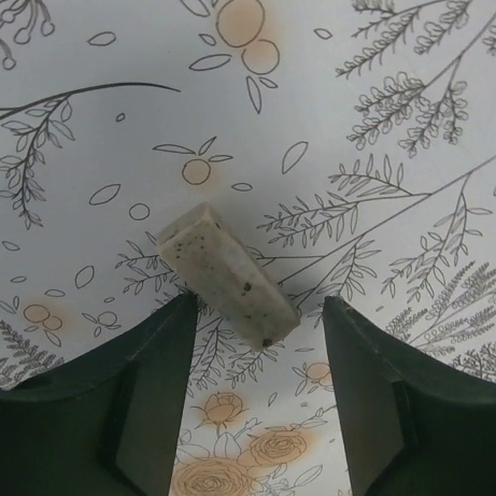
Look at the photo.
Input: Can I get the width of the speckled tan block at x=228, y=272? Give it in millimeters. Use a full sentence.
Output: The speckled tan block at x=228, y=272 has a width of 21 mm.
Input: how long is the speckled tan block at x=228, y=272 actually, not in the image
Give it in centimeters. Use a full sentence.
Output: The longest visible dimension of the speckled tan block at x=228, y=272 is 5.4 cm.
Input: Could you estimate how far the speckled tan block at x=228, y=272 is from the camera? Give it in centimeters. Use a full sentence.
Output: The camera sees the speckled tan block at x=228, y=272 at a depth of 13.2 cm.
